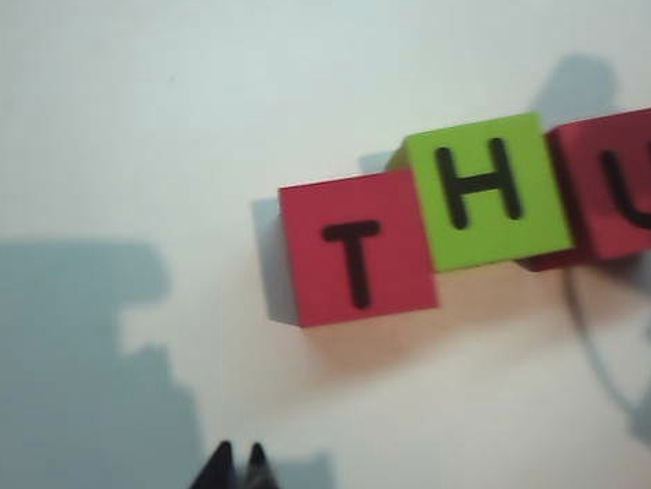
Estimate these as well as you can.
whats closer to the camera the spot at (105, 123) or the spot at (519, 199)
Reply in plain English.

Comparing how far the spot at (105, 123) and the spot at (519, 199) are from the camera, the nearer is the spot at (519, 199).

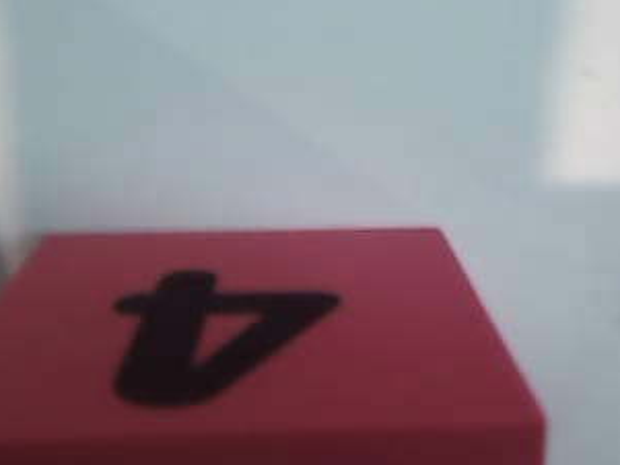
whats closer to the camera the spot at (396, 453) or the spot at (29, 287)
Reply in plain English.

Comparing how far the spot at (396, 453) and the spot at (29, 287) are from the camera, the nearer is the spot at (396, 453).

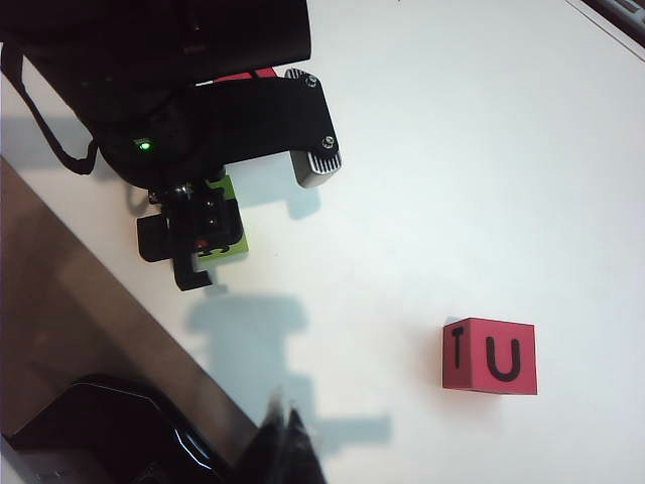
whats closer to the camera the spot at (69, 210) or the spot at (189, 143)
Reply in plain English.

Comparing how far the spot at (69, 210) and the spot at (189, 143) are from the camera, the nearer is the spot at (189, 143).

